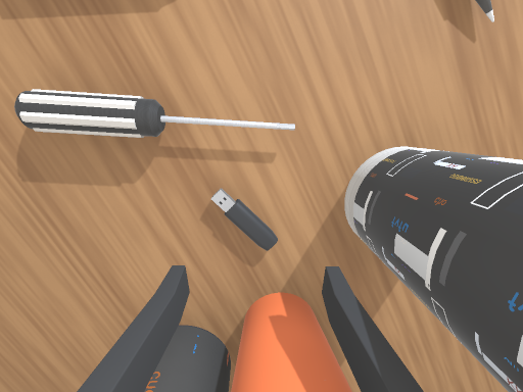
1. sideways offset the plug at (245, 219) vs gripper
Reply in plain English.
The lateral offset of the plug at (245, 219) from the gripper fingertips is 0.7 centimetres to the left.
2. How far would my fingertips travel in a straight line to get to the spot at pixel (109, 72)? Reply in plain English.
From the fingertips, the distance to the spot at pixel (109, 72) comes to 13.4 centimetres.
3. how far sideways is the screwdriver at (106, 114) from the tool tip
Reply in plain English.
I need to move sideways to line up with the screwdriver at (106, 114), and the move is 7.3 centimetres to the left.
4. How far is the spot at pixel (210, 128) displaced sideways from the gripper fingers? Reply in plain English.
The left/right gap between the gripper fingers and the spot at pixel (210, 128) measures 2.6 centimetres to the left.
